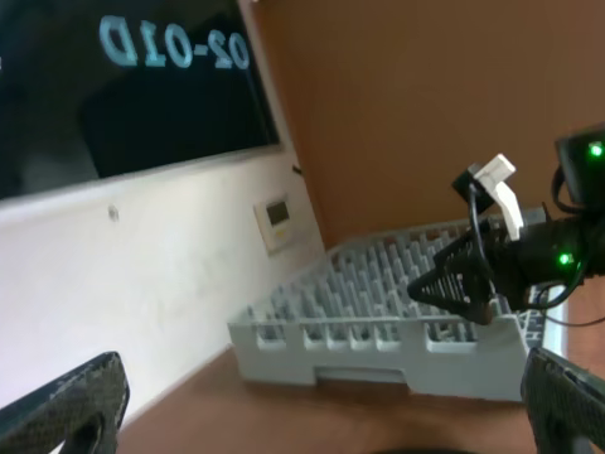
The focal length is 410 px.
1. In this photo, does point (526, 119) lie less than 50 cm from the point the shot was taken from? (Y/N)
N
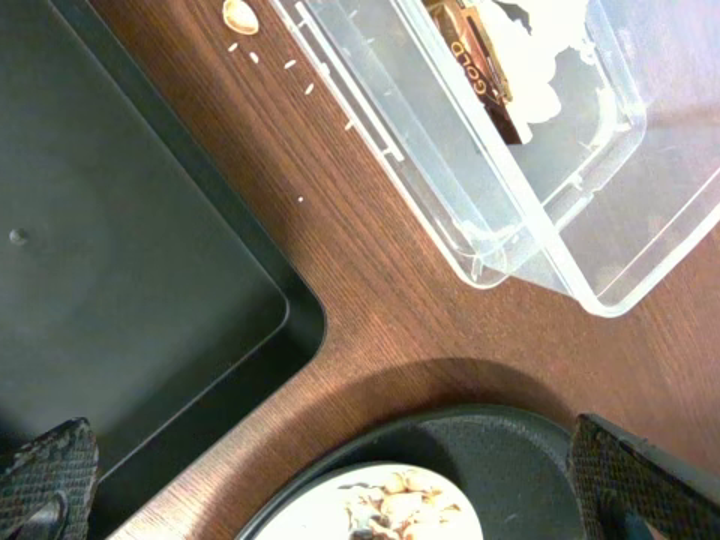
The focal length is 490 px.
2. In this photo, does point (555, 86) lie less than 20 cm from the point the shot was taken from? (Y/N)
N
